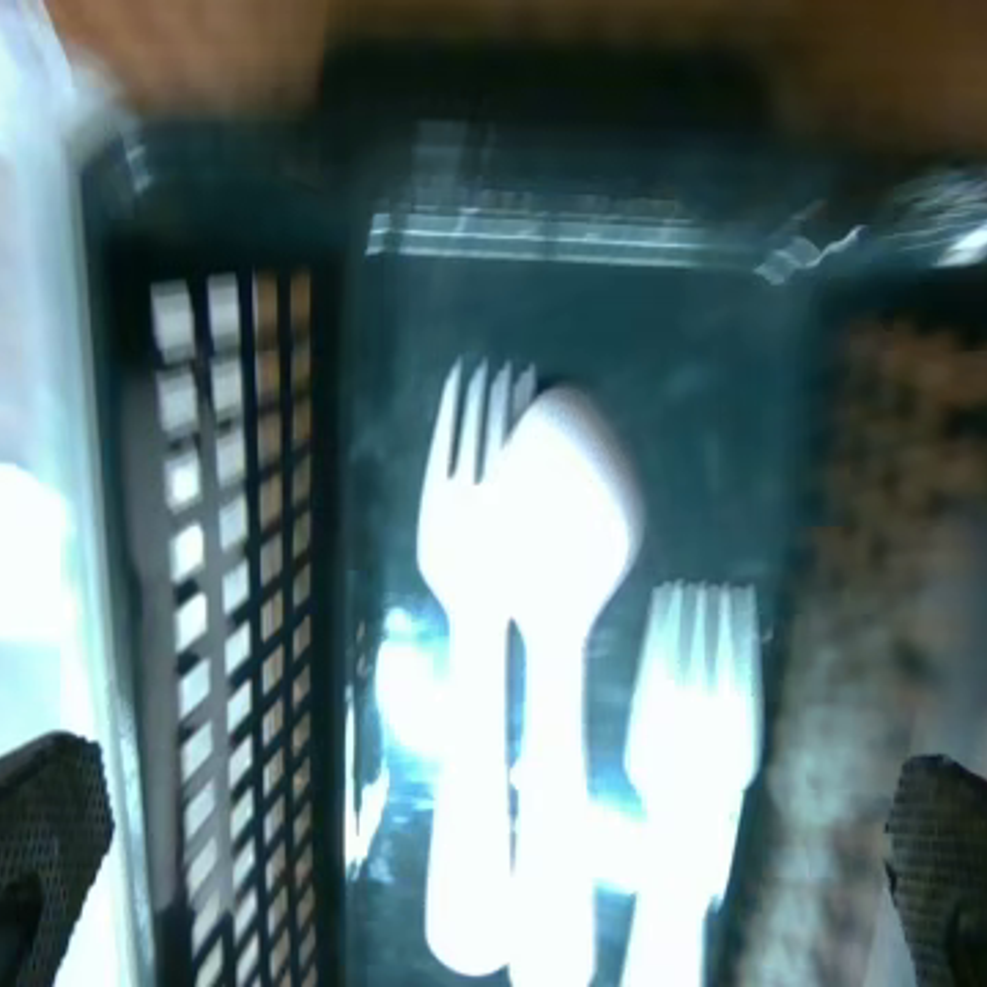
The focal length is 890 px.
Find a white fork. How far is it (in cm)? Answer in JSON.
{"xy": [697, 689], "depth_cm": 20.8}
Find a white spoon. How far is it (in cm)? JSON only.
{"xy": [568, 492], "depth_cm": 19.8}
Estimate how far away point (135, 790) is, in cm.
13.7
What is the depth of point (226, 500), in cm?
15.9
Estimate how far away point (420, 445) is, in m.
0.208
